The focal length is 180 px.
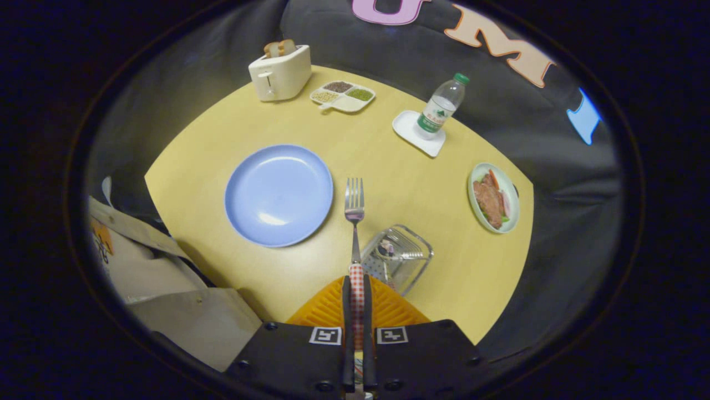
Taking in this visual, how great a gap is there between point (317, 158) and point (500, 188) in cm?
46.4

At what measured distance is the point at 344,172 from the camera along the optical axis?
1.154 feet

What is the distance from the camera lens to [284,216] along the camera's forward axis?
1.002 ft

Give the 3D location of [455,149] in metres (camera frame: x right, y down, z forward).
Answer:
(0.255, -0.176, 0.416)

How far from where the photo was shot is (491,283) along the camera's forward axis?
312 millimetres

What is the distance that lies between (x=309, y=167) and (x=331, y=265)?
21.1cm

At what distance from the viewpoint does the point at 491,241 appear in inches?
13.60

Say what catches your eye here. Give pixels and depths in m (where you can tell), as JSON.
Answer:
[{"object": "water bottle", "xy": [441, 105]}, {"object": "wire cutlery holder", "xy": [399, 255]}, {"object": "divided snack dish", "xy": [342, 95], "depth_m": 0.410}, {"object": "fork", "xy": [354, 211], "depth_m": 0.208}, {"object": "white toaster", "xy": [280, 72]}, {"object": "round yellow table", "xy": [388, 161], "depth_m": 0.374}]

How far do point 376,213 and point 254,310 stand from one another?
32.7cm

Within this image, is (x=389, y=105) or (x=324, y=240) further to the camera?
(x=389, y=105)

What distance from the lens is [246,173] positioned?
306 mm

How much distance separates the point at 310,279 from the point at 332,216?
0.134 m

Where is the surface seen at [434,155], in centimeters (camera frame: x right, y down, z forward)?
(17.5, -14.0, 38.6)

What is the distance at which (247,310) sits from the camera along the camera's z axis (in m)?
0.218

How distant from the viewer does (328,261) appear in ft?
0.974

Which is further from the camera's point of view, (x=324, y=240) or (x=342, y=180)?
(x=342, y=180)

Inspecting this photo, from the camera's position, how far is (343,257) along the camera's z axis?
0.302 m

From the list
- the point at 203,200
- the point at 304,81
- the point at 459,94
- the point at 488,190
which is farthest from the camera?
the point at 304,81
